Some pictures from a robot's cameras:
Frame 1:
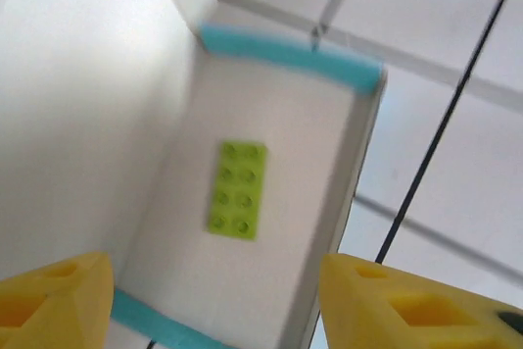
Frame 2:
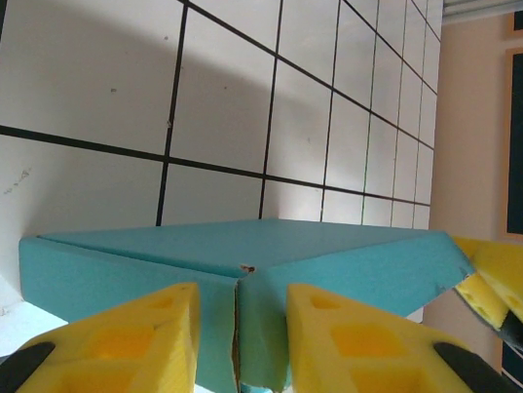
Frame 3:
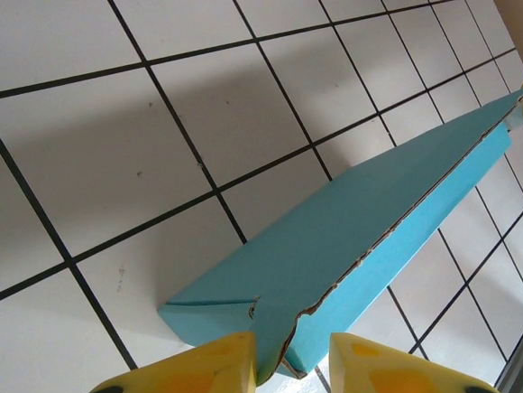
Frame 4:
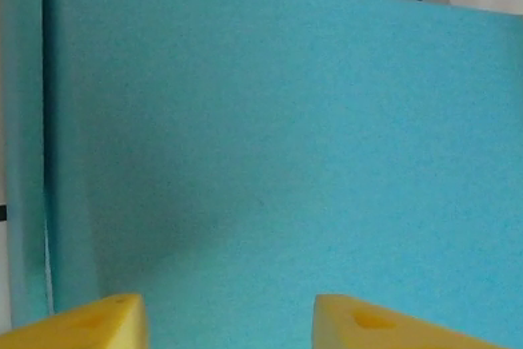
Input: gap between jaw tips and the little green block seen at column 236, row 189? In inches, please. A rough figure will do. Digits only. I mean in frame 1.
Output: 7
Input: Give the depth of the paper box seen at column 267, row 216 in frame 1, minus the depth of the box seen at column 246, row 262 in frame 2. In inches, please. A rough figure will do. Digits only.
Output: 6
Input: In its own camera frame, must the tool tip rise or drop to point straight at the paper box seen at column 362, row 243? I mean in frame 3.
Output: up
